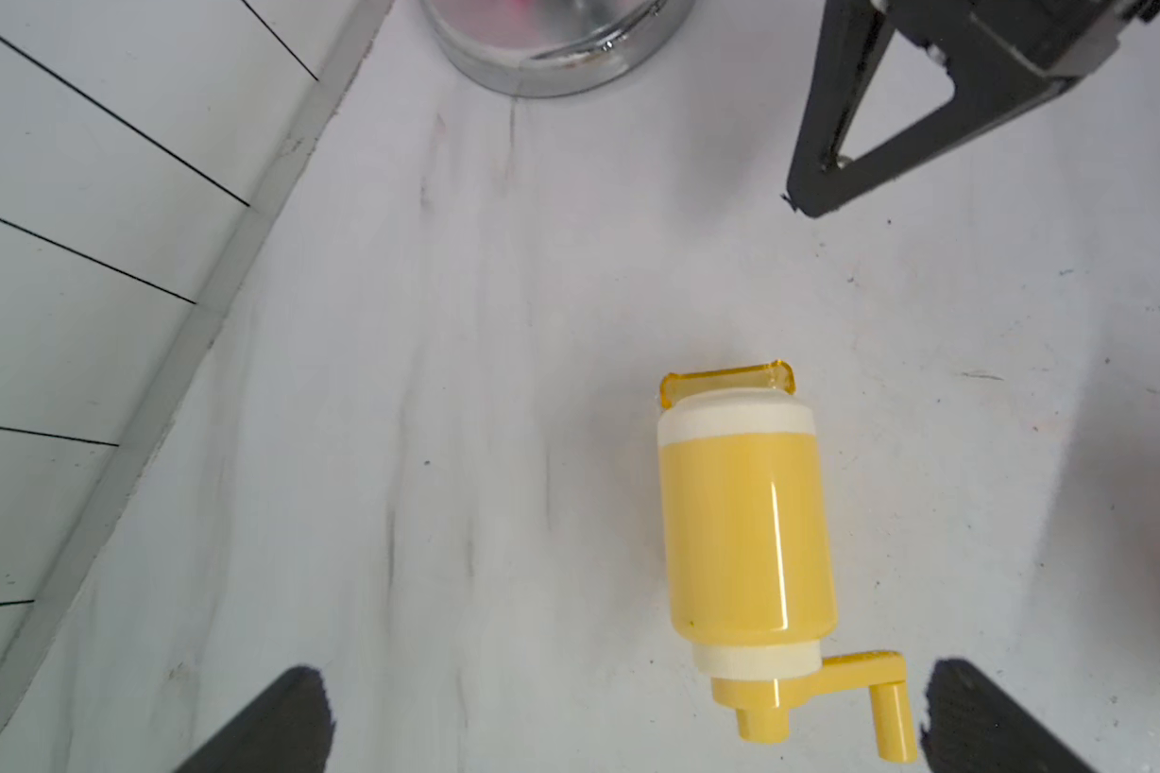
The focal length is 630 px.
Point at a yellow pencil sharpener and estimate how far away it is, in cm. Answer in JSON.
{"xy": [755, 612], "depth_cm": 16.3}
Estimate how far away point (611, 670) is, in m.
0.236
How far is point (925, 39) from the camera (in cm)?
15.9
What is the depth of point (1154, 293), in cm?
23.6
